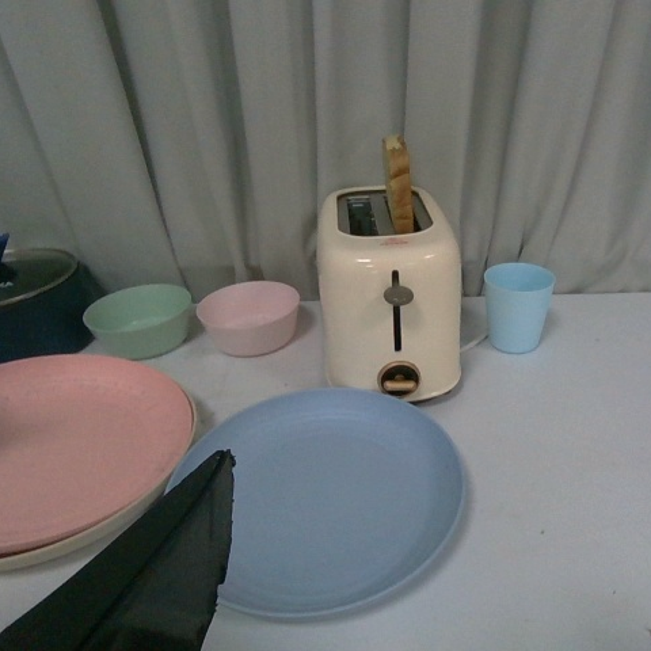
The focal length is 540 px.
Right now, the blue plate @ column 350, row 488 is 35.9 centimeters from the gripper tips.
